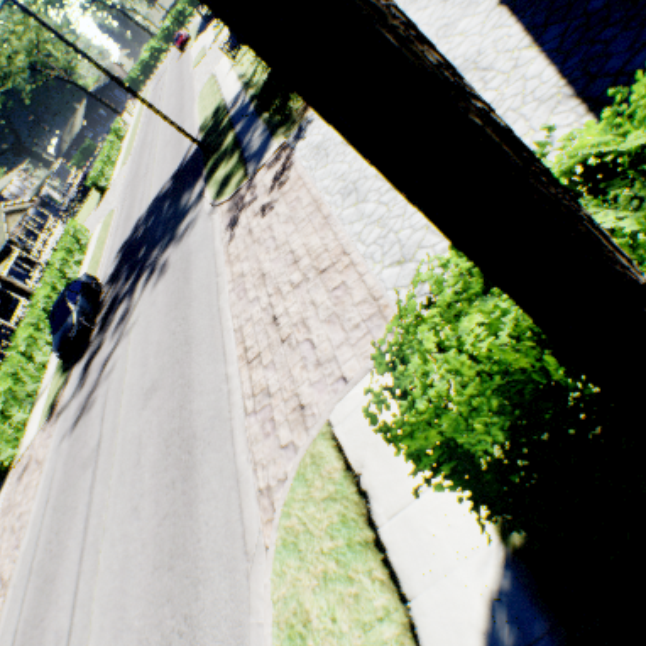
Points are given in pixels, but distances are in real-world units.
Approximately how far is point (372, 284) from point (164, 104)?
45.2m

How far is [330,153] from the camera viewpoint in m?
12.7

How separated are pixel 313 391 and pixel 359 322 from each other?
1.27m

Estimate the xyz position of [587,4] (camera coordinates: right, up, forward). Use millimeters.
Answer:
(3922, 4809, 8351)

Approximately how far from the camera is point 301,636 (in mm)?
6200

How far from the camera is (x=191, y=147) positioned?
85.9 feet

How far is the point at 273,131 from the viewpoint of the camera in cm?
1677

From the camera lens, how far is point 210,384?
36.5 ft

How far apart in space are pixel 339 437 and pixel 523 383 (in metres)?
4.15

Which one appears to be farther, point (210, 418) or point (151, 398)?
point (151, 398)

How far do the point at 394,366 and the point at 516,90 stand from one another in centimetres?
616

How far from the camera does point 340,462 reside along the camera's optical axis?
23.4 feet

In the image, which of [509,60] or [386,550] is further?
[509,60]

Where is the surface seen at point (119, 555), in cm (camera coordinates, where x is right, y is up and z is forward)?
(-397, -446, 1034)

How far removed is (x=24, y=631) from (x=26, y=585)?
58.4 inches

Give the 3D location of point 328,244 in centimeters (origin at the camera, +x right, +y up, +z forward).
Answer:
(7, 155, 1046)

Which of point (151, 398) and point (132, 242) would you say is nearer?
point (151, 398)

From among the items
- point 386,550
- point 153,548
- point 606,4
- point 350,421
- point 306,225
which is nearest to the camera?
point 386,550

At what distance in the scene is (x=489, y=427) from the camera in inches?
141

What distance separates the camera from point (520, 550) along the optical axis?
501 cm

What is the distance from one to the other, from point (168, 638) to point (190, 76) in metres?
43.4

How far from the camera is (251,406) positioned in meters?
9.50

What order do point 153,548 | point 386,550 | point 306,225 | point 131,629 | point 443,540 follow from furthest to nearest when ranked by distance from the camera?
point 306,225 > point 153,548 > point 131,629 > point 386,550 > point 443,540
